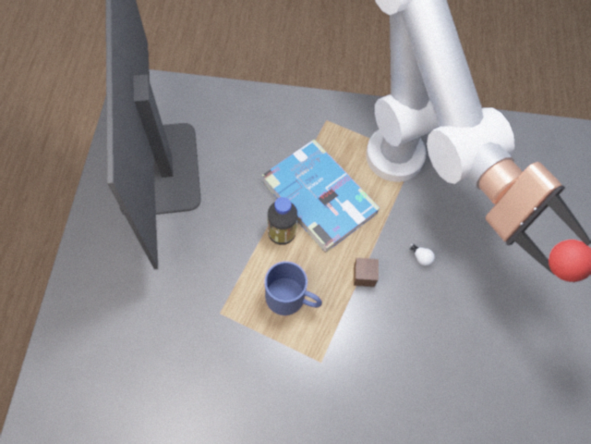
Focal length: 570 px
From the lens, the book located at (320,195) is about 120.4 cm away.
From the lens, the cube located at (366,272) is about 112.0 cm away.
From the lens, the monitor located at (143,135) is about 105.7 cm away.
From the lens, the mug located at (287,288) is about 114.3 cm away.
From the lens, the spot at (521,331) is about 112.8 cm away.
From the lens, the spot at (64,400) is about 104.2 cm away.
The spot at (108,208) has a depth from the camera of 120.6 cm.
